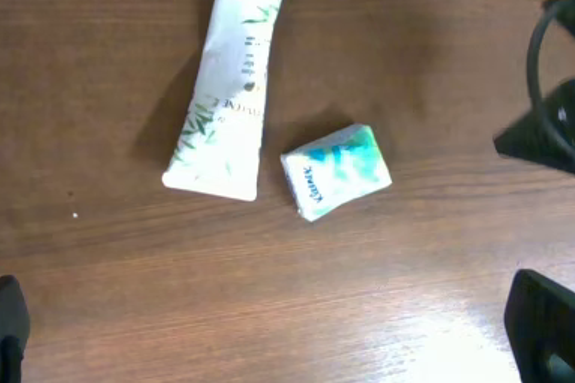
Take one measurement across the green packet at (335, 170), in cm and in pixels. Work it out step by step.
True span ~ 7.3 cm
Opposite edges: (291, 190), (380, 152)
Span in the image = sqrt((380 - 291)**2 + (190 - 152)**2) = 97 px
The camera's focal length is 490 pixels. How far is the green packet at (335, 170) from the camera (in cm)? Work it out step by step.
Depth = focal length * true span / span in the image = 490 * 7.3 / 97 = 36.9 cm
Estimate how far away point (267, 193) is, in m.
0.391
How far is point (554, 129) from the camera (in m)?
0.313
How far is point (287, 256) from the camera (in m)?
0.392
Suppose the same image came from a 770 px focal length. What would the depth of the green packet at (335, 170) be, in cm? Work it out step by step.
Depth = focal length * true span / span in the image = 770 * 7.3 / 97 = 57.9 cm
